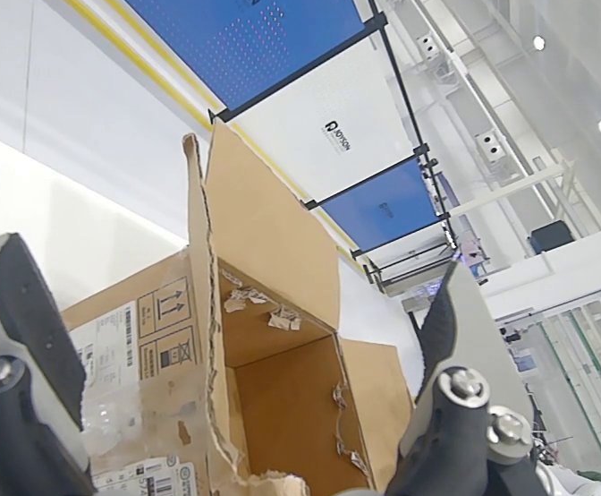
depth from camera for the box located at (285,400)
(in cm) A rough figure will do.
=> The box located at (285,400) sits about 54 cm away.
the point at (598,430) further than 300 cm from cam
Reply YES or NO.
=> YES
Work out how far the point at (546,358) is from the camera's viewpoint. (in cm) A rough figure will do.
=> Around 683 cm.
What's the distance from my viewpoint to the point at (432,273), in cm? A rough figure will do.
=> Looks like 570 cm.
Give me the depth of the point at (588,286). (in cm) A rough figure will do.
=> The depth is 557 cm.
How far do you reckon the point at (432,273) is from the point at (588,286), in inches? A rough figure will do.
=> I get 72 in.
